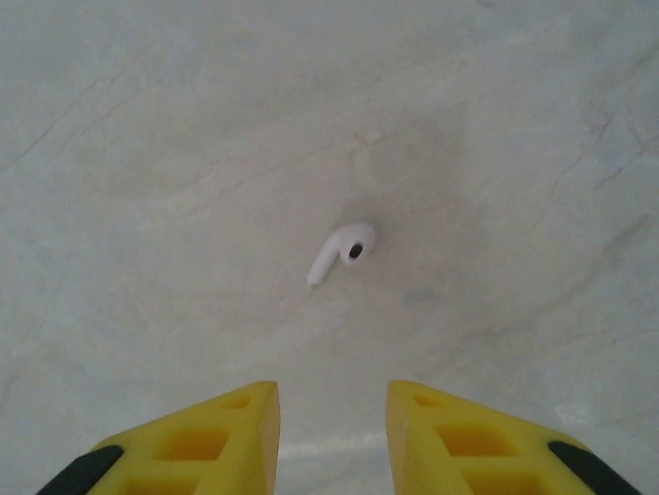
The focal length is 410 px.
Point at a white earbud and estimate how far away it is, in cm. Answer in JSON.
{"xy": [343, 251], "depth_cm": 15.0}
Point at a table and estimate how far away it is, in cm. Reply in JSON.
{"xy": [154, 124], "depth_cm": 15.6}
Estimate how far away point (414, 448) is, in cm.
6.4
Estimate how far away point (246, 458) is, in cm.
6.3
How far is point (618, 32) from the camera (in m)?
0.118
